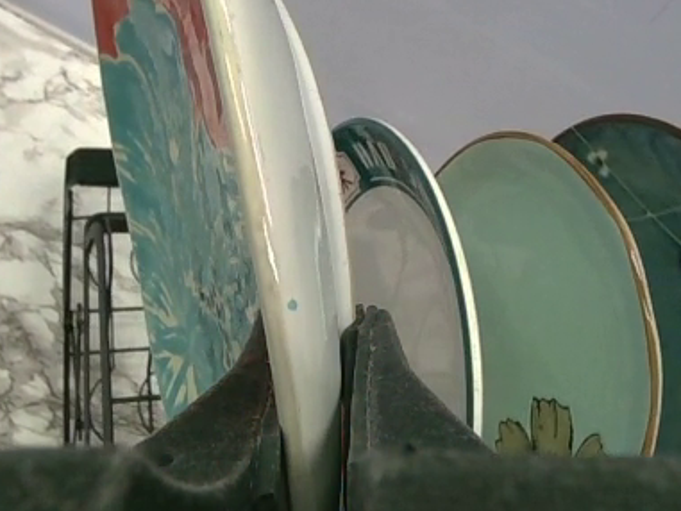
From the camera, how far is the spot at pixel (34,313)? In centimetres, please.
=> 57.0 cm
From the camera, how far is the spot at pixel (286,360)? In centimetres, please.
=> 9.3 cm
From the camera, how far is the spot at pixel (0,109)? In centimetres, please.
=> 66.2 cm
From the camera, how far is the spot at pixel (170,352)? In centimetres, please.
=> 26.3 cm
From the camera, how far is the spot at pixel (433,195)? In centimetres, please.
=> 23.2 cm
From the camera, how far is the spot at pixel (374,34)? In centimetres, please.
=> 61.0 cm
